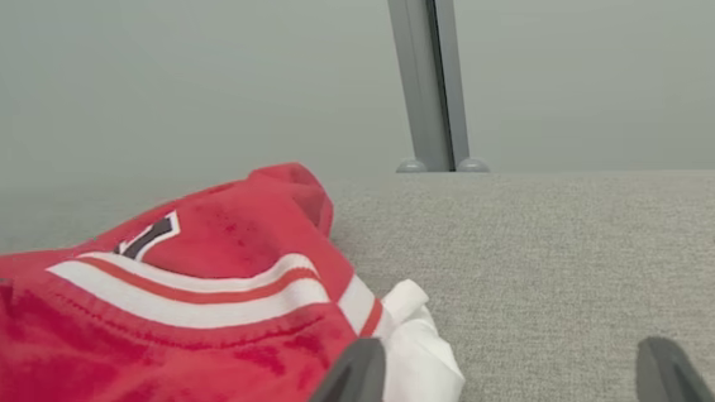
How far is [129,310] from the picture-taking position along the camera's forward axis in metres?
0.169

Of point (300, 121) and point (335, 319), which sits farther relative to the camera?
point (300, 121)

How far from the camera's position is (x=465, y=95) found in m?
0.678

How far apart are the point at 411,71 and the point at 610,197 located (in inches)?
16.42

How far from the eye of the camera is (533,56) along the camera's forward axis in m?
0.636

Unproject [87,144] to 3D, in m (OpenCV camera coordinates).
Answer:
(-0.313, -0.062, 0.847)

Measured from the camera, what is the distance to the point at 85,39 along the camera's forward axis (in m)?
0.786

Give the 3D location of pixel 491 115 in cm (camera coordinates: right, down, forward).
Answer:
(14.3, -9.3, 67.7)

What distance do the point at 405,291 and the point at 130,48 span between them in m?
0.652

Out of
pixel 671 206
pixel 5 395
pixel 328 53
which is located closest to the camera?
pixel 5 395

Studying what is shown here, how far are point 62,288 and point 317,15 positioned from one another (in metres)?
0.562

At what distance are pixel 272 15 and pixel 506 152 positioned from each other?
0.913ft

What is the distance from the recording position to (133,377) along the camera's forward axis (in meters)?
0.153

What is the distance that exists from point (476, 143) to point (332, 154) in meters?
0.170

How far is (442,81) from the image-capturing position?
701mm

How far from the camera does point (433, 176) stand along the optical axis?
0.353 meters

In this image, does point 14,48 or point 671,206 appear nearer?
point 671,206

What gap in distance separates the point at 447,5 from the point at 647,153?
0.254 metres

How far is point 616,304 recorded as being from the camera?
207 millimetres

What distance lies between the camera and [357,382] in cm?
9.2

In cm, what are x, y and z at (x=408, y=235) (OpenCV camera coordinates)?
(2.2, 1.5, 28.5)

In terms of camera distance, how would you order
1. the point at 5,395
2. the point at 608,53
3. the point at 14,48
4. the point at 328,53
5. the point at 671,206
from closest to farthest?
the point at 5,395 → the point at 671,206 → the point at 608,53 → the point at 328,53 → the point at 14,48

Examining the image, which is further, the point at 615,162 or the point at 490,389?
the point at 615,162
